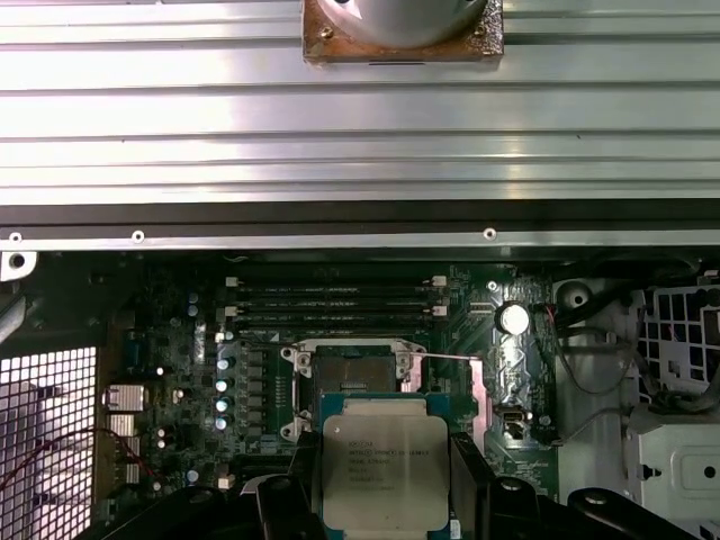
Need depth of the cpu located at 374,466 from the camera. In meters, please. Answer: 0.148 m.
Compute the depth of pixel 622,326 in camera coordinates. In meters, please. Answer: 0.332 m.
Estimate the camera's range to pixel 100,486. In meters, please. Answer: 0.282 m.
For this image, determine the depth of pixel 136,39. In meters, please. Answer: 0.359 m.
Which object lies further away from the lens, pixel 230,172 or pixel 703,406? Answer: Pixel 230,172.
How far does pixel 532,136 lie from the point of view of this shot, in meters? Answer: 0.347 m.
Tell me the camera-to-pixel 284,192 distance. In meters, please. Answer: 0.347 m.
